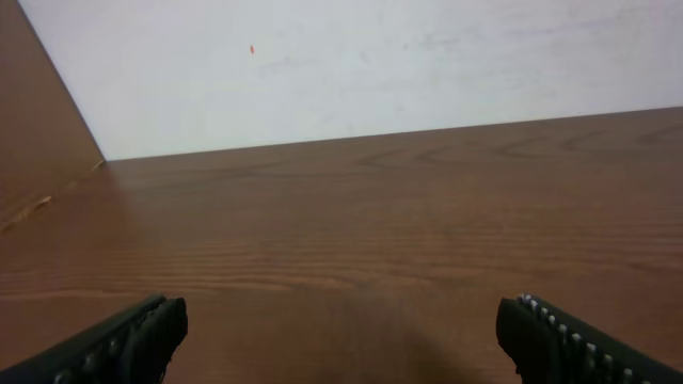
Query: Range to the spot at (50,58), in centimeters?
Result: 58.9
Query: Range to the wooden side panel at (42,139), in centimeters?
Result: 56.6
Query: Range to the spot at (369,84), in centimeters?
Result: 57.3
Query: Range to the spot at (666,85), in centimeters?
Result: 53.7
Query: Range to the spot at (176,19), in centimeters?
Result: 54.6
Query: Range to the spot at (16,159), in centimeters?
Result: 52.6
